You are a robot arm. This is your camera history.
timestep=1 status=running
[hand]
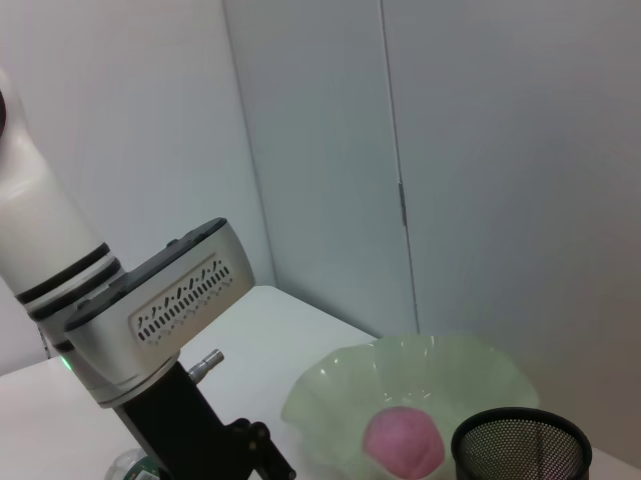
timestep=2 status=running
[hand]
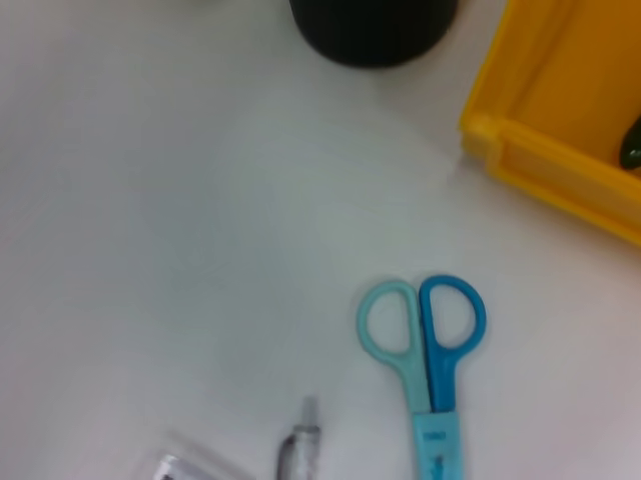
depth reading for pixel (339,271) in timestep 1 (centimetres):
80.8
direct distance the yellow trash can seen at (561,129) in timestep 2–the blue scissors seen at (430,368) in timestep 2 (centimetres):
11.5
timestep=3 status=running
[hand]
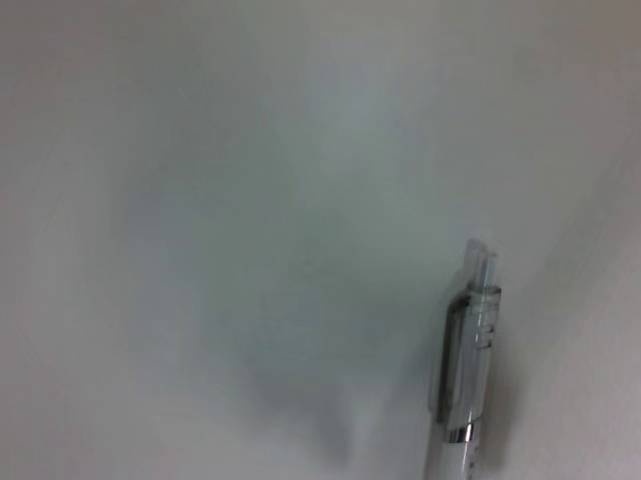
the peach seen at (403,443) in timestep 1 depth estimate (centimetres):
47.1
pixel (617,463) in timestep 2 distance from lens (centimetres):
23.1
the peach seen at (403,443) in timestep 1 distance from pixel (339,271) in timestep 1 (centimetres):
35.9
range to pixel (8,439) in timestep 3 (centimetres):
21.9
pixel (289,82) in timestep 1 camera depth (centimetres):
77.7
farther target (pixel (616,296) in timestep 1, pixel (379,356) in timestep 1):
pixel (379,356) in timestep 1
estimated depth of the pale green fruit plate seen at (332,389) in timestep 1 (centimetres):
59.6
